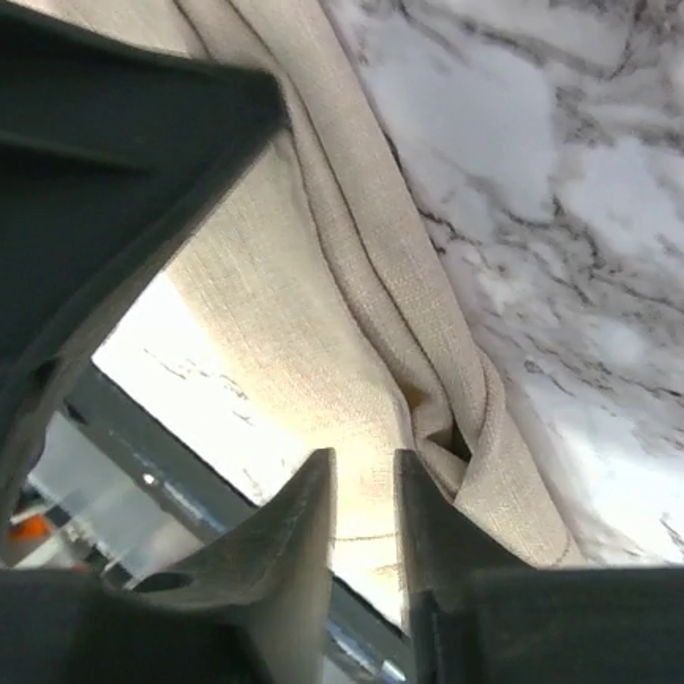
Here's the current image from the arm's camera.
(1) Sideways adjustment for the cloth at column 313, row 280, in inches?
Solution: 0.5 in left
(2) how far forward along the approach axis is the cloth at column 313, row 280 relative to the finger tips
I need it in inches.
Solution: 1.5 in
